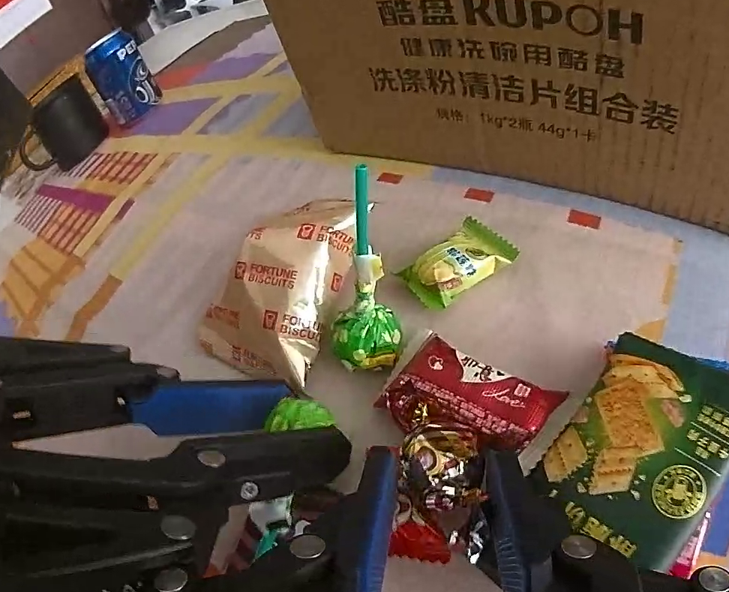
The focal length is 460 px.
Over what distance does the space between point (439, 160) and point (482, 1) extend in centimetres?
9.3

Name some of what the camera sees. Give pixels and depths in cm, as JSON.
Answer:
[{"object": "foil-wrapped candy", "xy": [441, 467], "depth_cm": 11.1}]

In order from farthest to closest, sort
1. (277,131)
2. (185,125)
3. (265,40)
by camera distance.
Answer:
1. (265,40)
2. (185,125)
3. (277,131)

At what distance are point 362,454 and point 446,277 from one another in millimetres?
69

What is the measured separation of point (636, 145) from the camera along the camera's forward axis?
0.148 metres

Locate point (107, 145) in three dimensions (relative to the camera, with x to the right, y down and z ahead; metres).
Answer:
(-0.302, -0.175, 0.457)

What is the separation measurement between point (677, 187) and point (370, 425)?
0.495ft

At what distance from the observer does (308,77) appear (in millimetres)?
217

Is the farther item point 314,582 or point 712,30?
point 712,30

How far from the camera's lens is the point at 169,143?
37.3 cm

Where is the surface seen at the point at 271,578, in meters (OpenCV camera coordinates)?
(-0.018, 0.047, 0.067)

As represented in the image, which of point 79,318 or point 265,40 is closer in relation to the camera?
point 79,318

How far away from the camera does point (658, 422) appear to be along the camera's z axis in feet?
0.317

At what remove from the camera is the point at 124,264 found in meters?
0.274

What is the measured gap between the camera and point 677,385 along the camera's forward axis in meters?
0.100

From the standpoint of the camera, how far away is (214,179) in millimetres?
295

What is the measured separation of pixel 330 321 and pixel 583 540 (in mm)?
123

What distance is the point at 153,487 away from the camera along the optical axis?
86 mm
